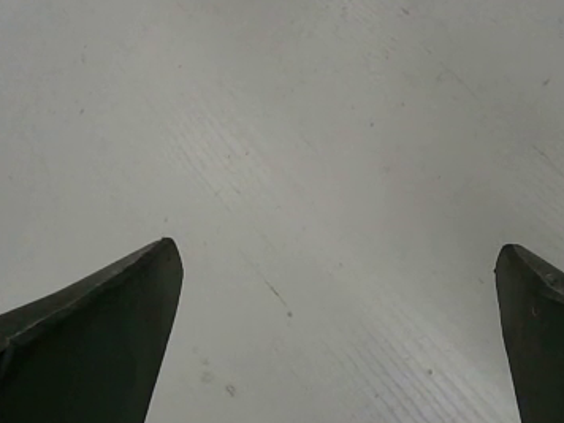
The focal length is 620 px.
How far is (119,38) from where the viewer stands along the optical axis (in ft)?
1.250

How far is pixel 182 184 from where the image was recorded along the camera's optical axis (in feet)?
1.123

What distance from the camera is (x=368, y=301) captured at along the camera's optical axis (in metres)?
0.282

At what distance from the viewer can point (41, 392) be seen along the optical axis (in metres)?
0.092

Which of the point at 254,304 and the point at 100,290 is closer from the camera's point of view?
the point at 100,290

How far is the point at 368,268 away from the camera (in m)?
0.284

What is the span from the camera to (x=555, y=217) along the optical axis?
24.7 centimetres

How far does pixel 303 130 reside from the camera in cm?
31.1

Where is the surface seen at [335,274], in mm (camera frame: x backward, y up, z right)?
(-292, -30, 25)

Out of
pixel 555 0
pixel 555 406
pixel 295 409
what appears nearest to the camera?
pixel 555 406

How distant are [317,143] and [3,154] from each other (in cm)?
22.1

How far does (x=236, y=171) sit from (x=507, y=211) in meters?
0.140

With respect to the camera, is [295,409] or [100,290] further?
[295,409]

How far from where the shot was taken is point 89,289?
115mm

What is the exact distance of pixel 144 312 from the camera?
132 mm

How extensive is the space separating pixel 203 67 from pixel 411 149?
0.132 meters

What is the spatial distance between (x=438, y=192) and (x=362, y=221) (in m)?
0.038

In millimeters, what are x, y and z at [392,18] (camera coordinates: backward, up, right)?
(-296, 94, 54)

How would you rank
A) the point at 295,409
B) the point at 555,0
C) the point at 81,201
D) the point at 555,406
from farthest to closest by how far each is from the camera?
the point at 81,201 > the point at 295,409 > the point at 555,0 > the point at 555,406

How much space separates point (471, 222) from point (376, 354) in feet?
0.237

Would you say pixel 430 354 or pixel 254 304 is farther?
pixel 254 304

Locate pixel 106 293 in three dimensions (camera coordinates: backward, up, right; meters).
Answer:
(-0.114, -0.014, -0.030)
